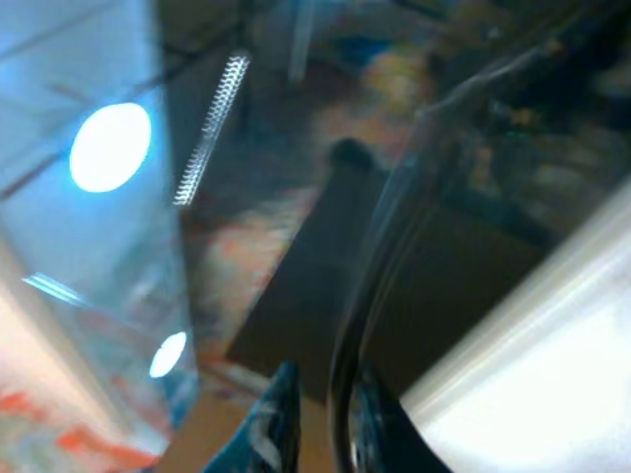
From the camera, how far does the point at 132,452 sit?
2294mm

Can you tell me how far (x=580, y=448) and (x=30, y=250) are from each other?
1.157 metres

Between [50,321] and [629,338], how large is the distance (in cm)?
133.6

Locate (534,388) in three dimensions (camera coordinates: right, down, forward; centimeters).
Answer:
(25.1, 17.4, 48.0)

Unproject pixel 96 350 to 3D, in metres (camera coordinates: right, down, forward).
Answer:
(-0.791, 0.411, 1.557)

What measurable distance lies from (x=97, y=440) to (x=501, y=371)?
246.8 centimetres

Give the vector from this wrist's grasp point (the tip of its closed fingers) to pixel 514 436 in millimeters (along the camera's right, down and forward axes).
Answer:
(273, 242, 484)

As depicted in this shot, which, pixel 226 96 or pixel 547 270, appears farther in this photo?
pixel 226 96

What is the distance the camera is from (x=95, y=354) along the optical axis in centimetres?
155.4

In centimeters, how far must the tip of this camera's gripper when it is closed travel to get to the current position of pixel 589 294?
34.9

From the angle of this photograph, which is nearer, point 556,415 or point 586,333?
point 586,333

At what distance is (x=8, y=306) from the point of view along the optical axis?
110.6cm

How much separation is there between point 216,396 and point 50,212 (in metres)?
0.789

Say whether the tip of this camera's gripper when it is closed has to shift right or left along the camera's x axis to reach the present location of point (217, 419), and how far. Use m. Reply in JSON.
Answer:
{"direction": "left", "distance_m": 0.233}

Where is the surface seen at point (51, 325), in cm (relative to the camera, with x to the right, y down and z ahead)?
(-75.0, 25.3, 122.7)

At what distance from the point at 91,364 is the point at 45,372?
6.69 inches

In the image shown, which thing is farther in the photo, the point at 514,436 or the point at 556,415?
the point at 514,436

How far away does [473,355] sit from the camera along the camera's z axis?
50.0 cm

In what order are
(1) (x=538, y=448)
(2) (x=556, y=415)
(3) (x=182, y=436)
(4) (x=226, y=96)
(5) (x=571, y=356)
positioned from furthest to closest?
(4) (x=226, y=96) > (3) (x=182, y=436) > (1) (x=538, y=448) > (2) (x=556, y=415) > (5) (x=571, y=356)

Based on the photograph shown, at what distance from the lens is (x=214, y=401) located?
41.08 inches

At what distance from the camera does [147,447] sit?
7.598ft

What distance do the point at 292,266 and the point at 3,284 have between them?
0.698m

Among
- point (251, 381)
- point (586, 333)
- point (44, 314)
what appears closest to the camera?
point (586, 333)

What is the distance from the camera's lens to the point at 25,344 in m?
1.329

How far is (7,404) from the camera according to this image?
232.6 cm

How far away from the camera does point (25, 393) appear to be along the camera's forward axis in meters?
2.352

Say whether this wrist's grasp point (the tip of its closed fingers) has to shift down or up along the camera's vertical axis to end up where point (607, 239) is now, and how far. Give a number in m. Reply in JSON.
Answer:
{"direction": "up", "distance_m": 0.032}
